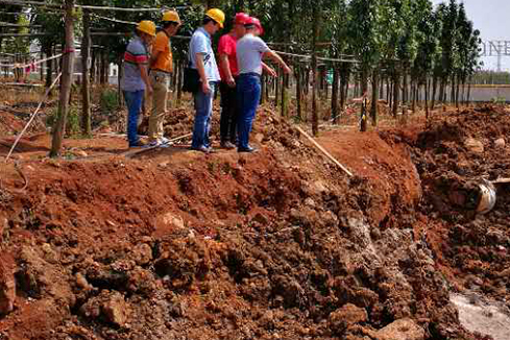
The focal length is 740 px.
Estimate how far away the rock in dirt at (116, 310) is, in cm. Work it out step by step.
Opposite edges: (116, 292), (116, 327)
Actual span ~ 29.8 cm
Span in pixels = 327 - 292 = 35 px
Depth = focal length * actual span / span in pixels = 740 * 29.8 / 35 = 630.1 cm
